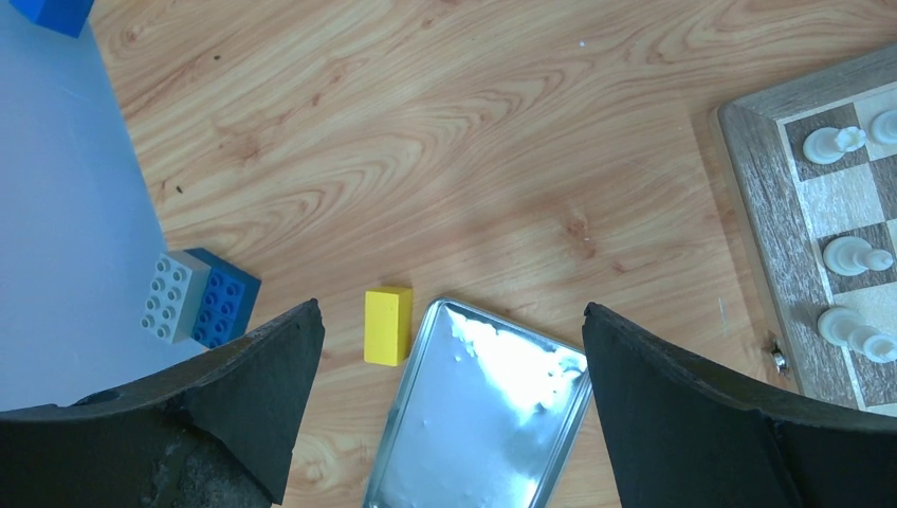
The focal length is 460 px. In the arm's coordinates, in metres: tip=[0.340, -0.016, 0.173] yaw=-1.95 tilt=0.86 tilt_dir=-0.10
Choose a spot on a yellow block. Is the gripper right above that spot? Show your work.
Yellow block: pixel (387, 301)
Going straight down, the gripper lands at: (527, 269)
Offset right in the image ≈ -0.089 m
Offset up in the image ≈ -0.023 m
Image right, in the arm's axes = (cos(yaw), sin(yaw)) = (cos(-1.95), sin(-1.95)) = (-0.370, -0.929)
Image up, in the arm's axes = (-sin(yaw), cos(yaw)) = (0.929, -0.370)
Move = offset right × image right + offset up × image up = -0.089 × (-0.370, -0.929) + (-0.023) × (0.929, -0.370) = (0.012, 0.091) m
Target = tip + move = (0.340, -0.016) + (0.012, 0.091) = (0.352, 0.075) m
Length of the move = √(0.012² + 0.091²) = 0.092 m
Lined up (within 0.02 m)? 0.092 ≥ 0.02, so no
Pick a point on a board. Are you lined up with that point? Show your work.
Board: pixel (808, 203)
Going straight down, the gripper lands at: (527, 269)
Offset right in the image ≈ 0.148 m
Offset up in the image ≈ 0.043 m
Image right, in the arm's axes = (cos(yaw), sin(yaw)) = (cos(-1.95), sin(-1.95)) = (-0.370, -0.929)
Image up, in the arm's axes = (-sin(yaw), cos(yaw)) = (0.929, -0.370)
Move = offset right × image right + offset up × image up = 0.148 × (-0.370, -0.929) + 0.043 × (0.929, -0.370) = (-0.015, -0.153) m
Target = tip + move = (0.340, -0.016) + (-0.015, -0.153) = (0.325, -0.169) m
Length of the move = √((-0.015)² + (-0.153)²) = 0.154 m
Lined up (within 0.02 m)? 0.154 ≥ 0.02, so no
